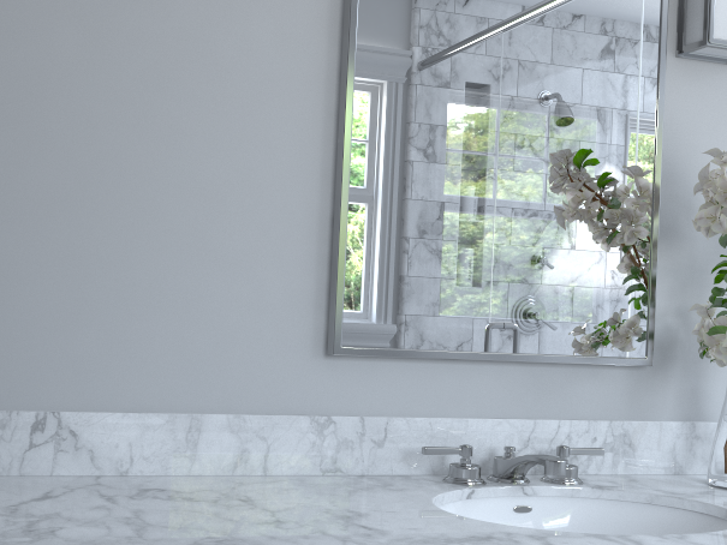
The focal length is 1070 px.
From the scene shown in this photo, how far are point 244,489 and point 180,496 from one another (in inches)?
5.3

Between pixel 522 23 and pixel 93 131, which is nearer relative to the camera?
pixel 93 131

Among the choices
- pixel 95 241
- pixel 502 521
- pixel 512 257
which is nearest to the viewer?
pixel 95 241

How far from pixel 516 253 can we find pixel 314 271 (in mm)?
409

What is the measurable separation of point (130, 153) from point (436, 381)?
0.72m

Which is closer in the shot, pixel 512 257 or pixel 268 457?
pixel 268 457

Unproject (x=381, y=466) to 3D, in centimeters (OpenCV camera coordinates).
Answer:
(3, 36, 199)

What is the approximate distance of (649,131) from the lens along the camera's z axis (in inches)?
87.0

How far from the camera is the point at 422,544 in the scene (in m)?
1.42

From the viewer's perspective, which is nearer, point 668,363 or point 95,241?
point 95,241

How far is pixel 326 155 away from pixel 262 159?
124 mm

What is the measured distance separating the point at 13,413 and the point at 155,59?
0.66 metres

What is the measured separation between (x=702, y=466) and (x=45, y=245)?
140 cm

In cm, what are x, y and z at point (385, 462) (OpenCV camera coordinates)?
(4, 36, 200)

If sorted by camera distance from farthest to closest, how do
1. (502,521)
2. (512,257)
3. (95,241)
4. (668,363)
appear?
(668,363) > (512,257) > (502,521) > (95,241)

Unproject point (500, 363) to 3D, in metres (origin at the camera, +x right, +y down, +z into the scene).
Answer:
(0.27, 0.18, 2.11)

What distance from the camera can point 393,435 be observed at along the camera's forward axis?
200 cm

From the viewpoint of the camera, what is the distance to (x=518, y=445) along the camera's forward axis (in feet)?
6.88

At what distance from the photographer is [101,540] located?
4.35 ft

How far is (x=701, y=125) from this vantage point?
229cm

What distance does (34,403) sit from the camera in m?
1.79

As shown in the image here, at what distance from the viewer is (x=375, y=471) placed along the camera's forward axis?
1989 millimetres

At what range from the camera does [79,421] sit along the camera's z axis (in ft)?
5.89
